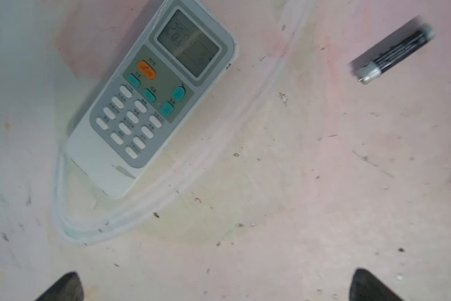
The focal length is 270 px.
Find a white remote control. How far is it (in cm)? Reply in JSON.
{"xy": [182, 53], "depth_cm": 17.2}
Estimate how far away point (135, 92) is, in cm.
18.2
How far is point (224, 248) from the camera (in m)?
0.202
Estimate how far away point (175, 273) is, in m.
0.213
